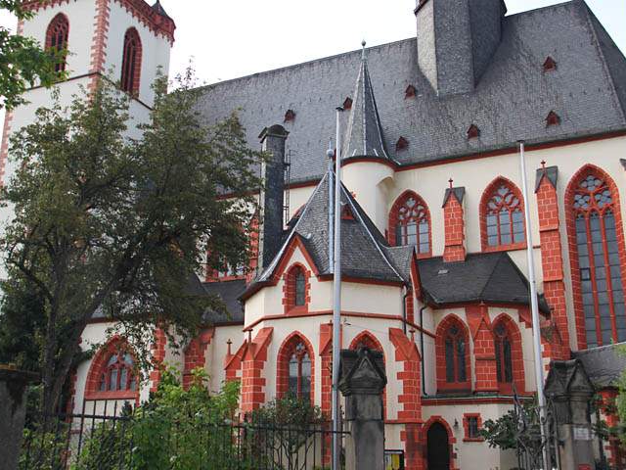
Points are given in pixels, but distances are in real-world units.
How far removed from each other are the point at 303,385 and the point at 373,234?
5692 mm

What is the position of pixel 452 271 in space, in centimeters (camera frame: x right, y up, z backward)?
(499, -131, -2706)

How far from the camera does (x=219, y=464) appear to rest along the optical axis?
1154cm

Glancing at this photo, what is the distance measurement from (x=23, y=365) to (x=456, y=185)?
55.2 ft

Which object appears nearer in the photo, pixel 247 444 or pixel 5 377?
pixel 5 377

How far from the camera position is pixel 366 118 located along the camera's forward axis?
29.5 metres

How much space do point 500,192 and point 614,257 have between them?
473 cm

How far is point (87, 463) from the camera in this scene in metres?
10.6

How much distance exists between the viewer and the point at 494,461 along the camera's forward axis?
2213 cm

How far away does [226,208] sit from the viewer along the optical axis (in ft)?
66.4

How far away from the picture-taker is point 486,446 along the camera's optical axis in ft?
73.3

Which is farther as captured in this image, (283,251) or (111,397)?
(111,397)

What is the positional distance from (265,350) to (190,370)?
6351 millimetres

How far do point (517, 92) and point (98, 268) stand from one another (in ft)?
60.2

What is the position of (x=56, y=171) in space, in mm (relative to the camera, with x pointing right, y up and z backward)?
(-6357, 1562, -18719)

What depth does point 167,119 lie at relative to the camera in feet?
65.3

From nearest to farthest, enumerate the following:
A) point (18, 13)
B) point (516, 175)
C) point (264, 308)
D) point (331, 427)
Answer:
point (18, 13)
point (331, 427)
point (264, 308)
point (516, 175)

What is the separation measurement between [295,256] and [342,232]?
5.95 feet

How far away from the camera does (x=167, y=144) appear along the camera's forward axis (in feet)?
64.0

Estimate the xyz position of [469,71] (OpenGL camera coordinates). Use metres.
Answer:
(6.48, 6.77, -31.41)

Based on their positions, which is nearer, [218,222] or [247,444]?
[247,444]

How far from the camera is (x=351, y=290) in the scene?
21750 millimetres

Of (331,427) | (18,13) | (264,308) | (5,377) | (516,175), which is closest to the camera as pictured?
(5,377)
